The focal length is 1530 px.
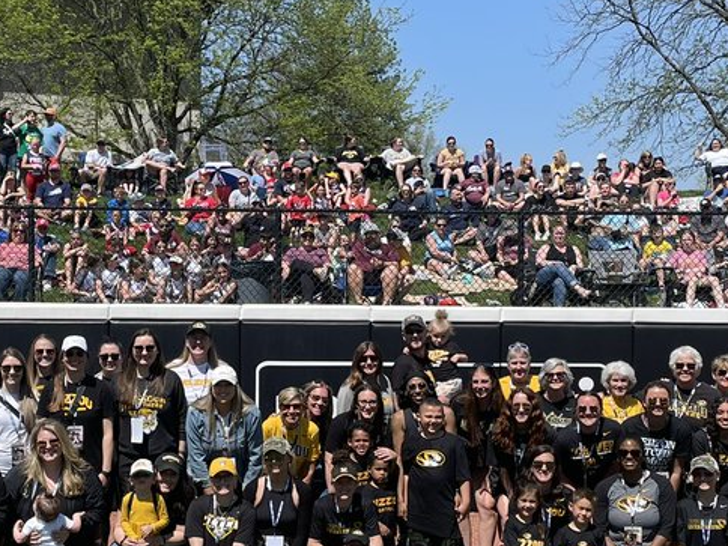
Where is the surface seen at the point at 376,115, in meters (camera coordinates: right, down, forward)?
(0.31, -3.99, 39.13)

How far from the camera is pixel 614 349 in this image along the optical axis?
557 inches

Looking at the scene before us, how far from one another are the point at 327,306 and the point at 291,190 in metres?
4.81

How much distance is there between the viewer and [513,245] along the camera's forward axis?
14.4 m

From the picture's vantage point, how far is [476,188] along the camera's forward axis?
68.5 feet

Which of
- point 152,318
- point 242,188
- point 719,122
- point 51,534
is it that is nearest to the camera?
point 51,534

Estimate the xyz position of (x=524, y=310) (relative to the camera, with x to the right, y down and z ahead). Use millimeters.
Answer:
(1453, 347, 14039)

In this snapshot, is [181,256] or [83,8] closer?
[181,256]

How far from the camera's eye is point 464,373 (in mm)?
12178

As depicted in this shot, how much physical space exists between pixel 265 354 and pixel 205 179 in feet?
17.2

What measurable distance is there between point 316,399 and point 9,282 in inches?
182

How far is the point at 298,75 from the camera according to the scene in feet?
123

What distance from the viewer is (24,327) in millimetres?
13595

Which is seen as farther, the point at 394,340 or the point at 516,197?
the point at 516,197

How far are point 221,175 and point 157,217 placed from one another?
515 cm

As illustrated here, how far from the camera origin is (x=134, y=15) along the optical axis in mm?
34904

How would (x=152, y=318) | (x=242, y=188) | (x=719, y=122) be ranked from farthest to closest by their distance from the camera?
(x=719, y=122) > (x=242, y=188) > (x=152, y=318)

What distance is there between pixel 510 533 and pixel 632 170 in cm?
1282

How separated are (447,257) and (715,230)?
2.48 meters

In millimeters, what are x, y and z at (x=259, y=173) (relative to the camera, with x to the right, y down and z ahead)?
(-1442, -1358, 21044)

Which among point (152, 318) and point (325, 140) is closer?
point (152, 318)

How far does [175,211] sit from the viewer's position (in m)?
14.1

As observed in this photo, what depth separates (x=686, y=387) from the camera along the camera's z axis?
34.9 ft
